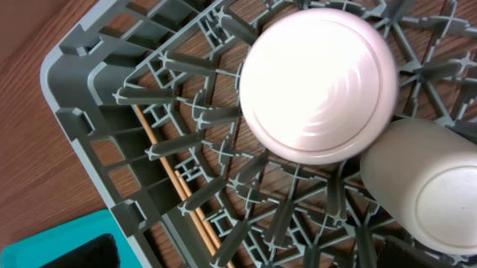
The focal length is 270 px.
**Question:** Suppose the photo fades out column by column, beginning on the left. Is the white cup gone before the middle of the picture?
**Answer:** No

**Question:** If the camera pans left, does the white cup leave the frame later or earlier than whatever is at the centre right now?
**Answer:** Earlier

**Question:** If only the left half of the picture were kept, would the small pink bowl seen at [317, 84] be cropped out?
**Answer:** Yes

